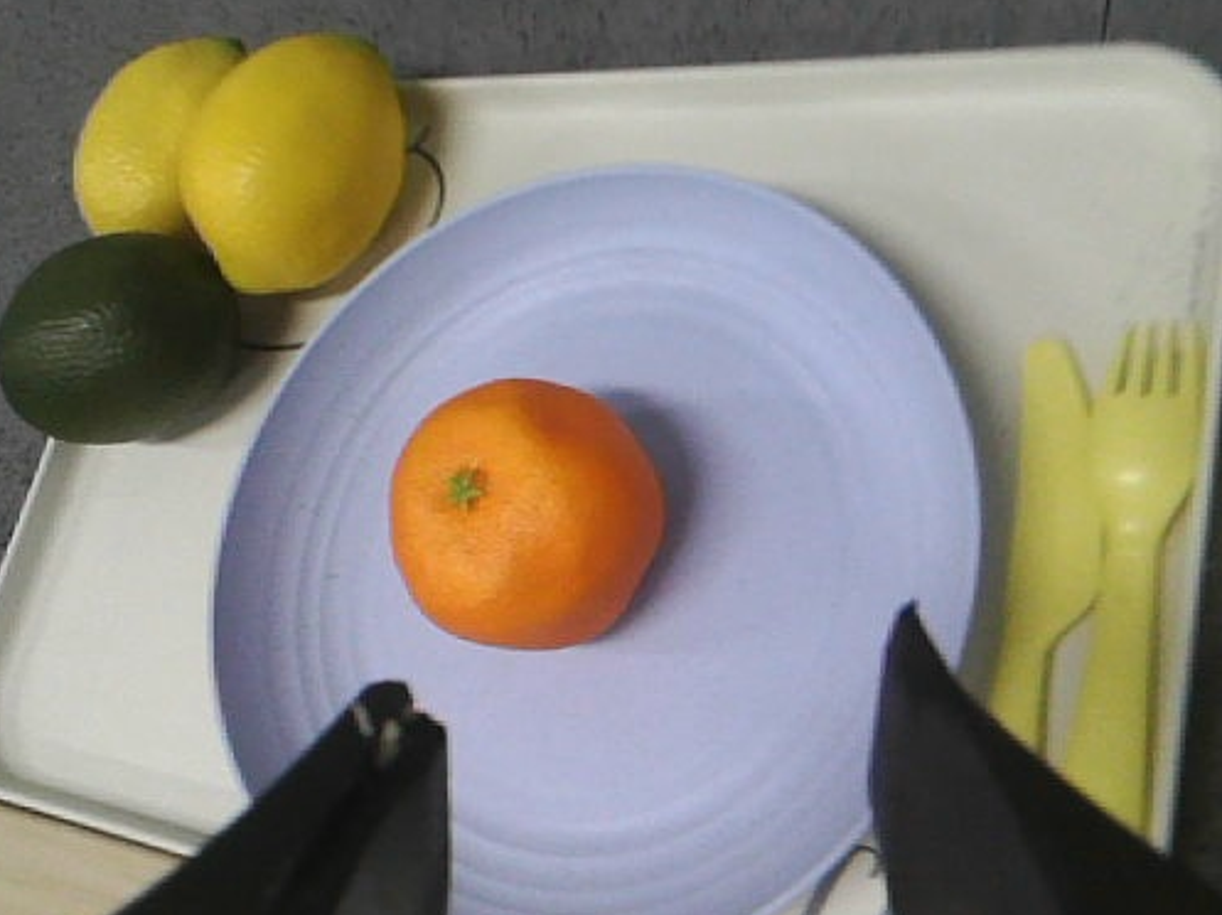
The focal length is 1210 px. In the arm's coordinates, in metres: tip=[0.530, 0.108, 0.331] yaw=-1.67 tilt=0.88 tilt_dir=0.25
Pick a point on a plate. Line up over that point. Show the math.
Plate: pixel (660, 778)
Going straight down, the gripper lands at: (985, 909)
Error right in the picture ~ -0.079 m
Error up in the picture ~ 0.035 m
Picture right, in the arm's axes = (cos(yaw), sin(yaw)) = (cos(-1.67), sin(-1.67)) = (-0.099, -0.995)
Picture up, in the arm's axes = (-sin(yaw), cos(yaw)) = (0.995, -0.099)
Move = error right * picture right + error up * picture up = -0.079 * (-0.099, -0.995) + 0.035 * (0.995, -0.099) = (0.043, 0.075) m
Goal = tip + move = (0.530, 0.108) + (0.043, 0.075) = (0.573, 0.183) m
Distance to move = sqrt(0.043**2 + 0.075**2) = 0.086 m
Lined up to begin with (within 0.02 m)? 0.086 >= 0.02, so no
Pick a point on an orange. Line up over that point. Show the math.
Orange: pixel (527, 507)
Going straight down, the gripper lands at: (985, 909)
Error right in the picture ~ -0.085 m
Error up in the picture ~ 0.089 m
Picture right, in the arm's axes = (cos(yaw), sin(yaw)) = (cos(-1.67), sin(-1.67)) = (-0.099, -0.995)
Picture up, in the arm's axes = (-sin(yaw), cos(yaw)) = (0.995, -0.099)
Move = error right * picture right + error up * picture up = -0.085 * (-0.099, -0.995) + 0.089 * (0.995, -0.099) = (0.097, 0.076) m
Goal = tip + move = (0.530, 0.108) + (0.097, 0.076) = (0.627, 0.184) m
Distance to move = sqrt(0.097**2 + 0.076**2) = 0.123 m
Lined up to begin with (within 0.02 m)? 0.123 >= 0.02, so no
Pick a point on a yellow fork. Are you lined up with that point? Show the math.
Yellow fork: pixel (1151, 407)
Going straight down, the gripper lands at: (985, 909)
Error right in the picture ~ 0.058 m
Error up in the picture ~ 0.112 m
Picture right, in the arm's axes = (cos(yaw), sin(yaw)) = (cos(-1.67), sin(-1.67)) = (-0.099, -0.995)
Picture up, in the arm's axes = (-sin(yaw), cos(yaw)) = (0.995, -0.099)
Move = error right * picture right + error up * picture up = 0.058 * (-0.099, -0.995) + 0.112 * (0.995, -0.099) = (0.106, -0.069) m
Goal = tip + move = (0.530, 0.108) + (0.106, -0.069) = (0.636, 0.039) m
Distance to move = sqrt(0.106**2 + (-0.069)**2) = 0.126 m
Lined up (within 0.02 m)? 0.126 >= 0.02, so no
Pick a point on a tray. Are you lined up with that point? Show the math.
Tray: pixel (1041, 188)
Going straight down, the gripper lands at: (985, 909)
Error right in the picture ~ 0.043 m
Error up in the picture ~ 0.185 m
Picture right, in the arm's axes = (cos(yaw), sin(yaw)) = (cos(-1.67), sin(-1.67)) = (-0.099, -0.995)
Picture up, in the arm's axes = (-sin(yaw), cos(yaw)) = (0.995, -0.099)
Move = error right * picture right + error up * picture up = 0.043 * (-0.099, -0.995) + 0.185 * (0.995, -0.099) = (0.180, -0.061) m
Goal = tip + move = (0.530, 0.108) + (0.180, -0.061) = (0.710, 0.047) m
Distance to move = sqrt(0.180**2 + (-0.061)**2) = 0.190 m
Lined up (within 0.02 m)? 0.190 >= 0.02, so no
